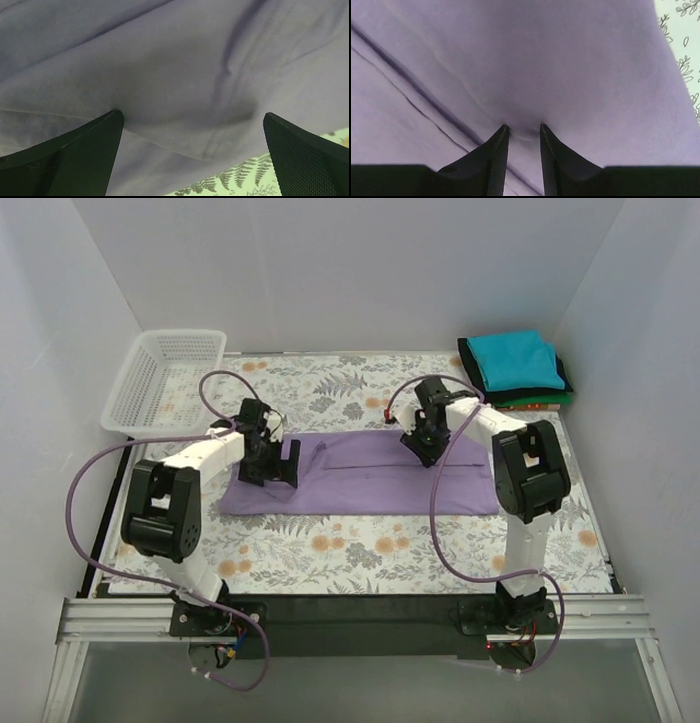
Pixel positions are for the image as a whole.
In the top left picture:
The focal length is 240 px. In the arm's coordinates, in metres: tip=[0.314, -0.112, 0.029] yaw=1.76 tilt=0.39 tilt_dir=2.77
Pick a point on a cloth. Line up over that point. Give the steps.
Cloth: at (185, 29)
Where the gripper would land: (189, 110)
Gap right in the image ≈ -0.002 m
Gap up in the image ≈ 0.052 m
Image right, in the arm's axes = (cos(yaw), sin(yaw)) = (cos(1.76), sin(1.76)) = (-0.188, 0.982)
Image up, in the arm's axes = (-sin(yaw), cos(yaw)) = (-0.982, -0.188)
Move = gap right × image right + gap up × image up = -0.002 × (-0.188, 0.982) + 0.052 × (-0.982, -0.188) = (-0.051, -0.012) m
Target = tip + move = (0.314, -0.112) + (-0.051, -0.012) = (0.263, -0.124) m
Length of the move = √((-0.051)² + (-0.012)²) = 0.052 m
Already lined up (within 0.02 m)? 0.052 ≥ 0.02, so no
